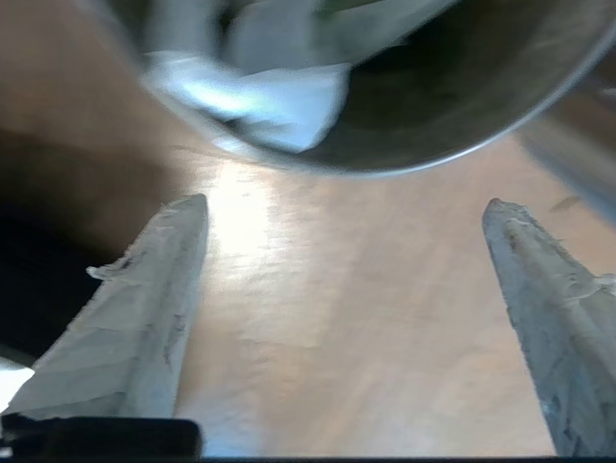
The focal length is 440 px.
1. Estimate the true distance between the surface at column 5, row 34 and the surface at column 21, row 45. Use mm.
15 mm
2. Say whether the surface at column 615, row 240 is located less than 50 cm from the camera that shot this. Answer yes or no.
no
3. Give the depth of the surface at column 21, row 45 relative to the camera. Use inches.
16.1 in
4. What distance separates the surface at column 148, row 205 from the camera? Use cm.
53.1 cm
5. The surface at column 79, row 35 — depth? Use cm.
41.0 cm
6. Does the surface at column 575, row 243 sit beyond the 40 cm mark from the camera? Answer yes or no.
yes
